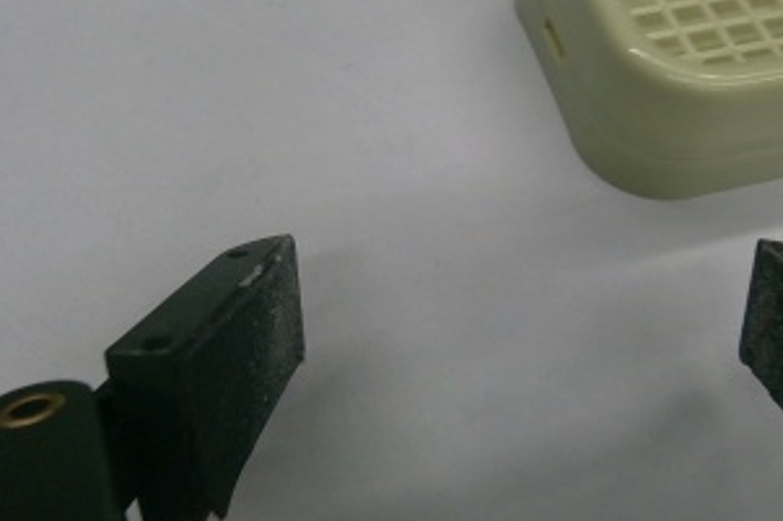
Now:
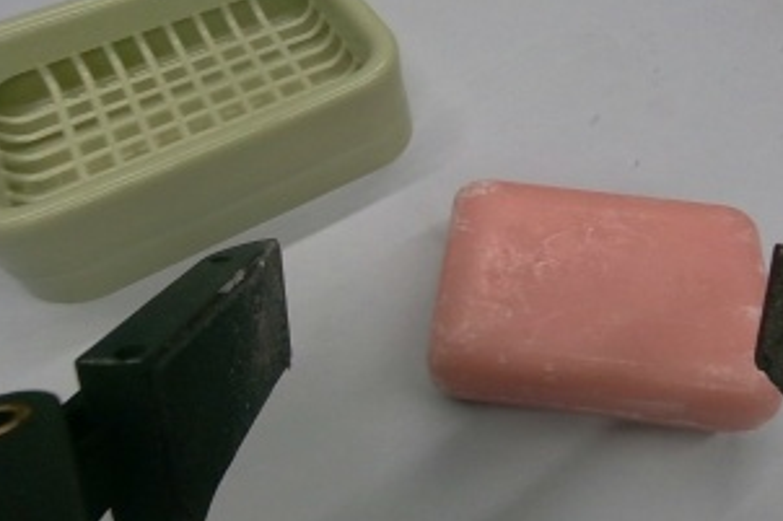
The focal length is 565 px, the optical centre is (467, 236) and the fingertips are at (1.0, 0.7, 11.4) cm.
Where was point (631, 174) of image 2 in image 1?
out of view
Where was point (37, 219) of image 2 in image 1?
[723, 86]
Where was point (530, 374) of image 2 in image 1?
out of view
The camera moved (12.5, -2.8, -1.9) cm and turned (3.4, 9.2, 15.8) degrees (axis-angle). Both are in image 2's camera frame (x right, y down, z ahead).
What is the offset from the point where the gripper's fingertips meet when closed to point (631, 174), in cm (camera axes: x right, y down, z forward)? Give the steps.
Match in image 1: out of view, so can't triangulate
Depth ≈ 18.0 cm
Right of the camera = (x - centre x) × depth / focal length = (631 - 467) × 18.0 / 565 = 5.2 cm
Down from the camera = (y - centre y) × depth / focal length = (174 - 236) × 18.0 / 565 = -2.0 cm
Offset = (right, down, depth) - fingertips = (5.2, -2.0, 18.0) - (1.0, 0.7, 11.4) = (4.2, -2.7, 6.6) cm
Between the fingers? no
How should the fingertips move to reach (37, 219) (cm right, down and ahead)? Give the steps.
Match in image 1: (723, 86)
Lens distortion: small
Without the rotation = (723, 86) rotated by (-3.4, -9.2, -15.8) degrees = (576, 80)
Disparity in x = 576 - 37 = 539 px
Pixels from centre = 576 - 467 = 109 px
Depth = (focal length × move right - pixels from centre × move ahead) / disparity = (565 × 12.5 - 109 × (-1.9)) / 539 = (7062.5 - (-207.1)) / 539 = 7269.6 / 539 = 13.5 cm
Right of the camera = (x - centre x) × depth / focal length = (37 - 467) × 13.5 / 565 = -10.3 cm
Down from the camera = (y - centre y) × depth / focal length = (219 - 236) × 13.5 / 565 = -0.4 cm
Offset = (right, down, depth) - fingertips = (-10.3, -0.4, 13.5) - (1.0, 0.7, 11.4) = (-11.3, -1.1, 2.1) cm
Between the fingers? no
